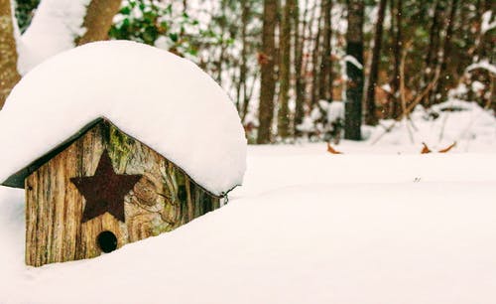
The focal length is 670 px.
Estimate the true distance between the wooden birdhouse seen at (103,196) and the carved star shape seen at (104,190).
around 0.8 cm
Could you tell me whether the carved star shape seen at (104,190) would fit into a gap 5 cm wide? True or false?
false
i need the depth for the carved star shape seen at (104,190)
around 90.6 cm
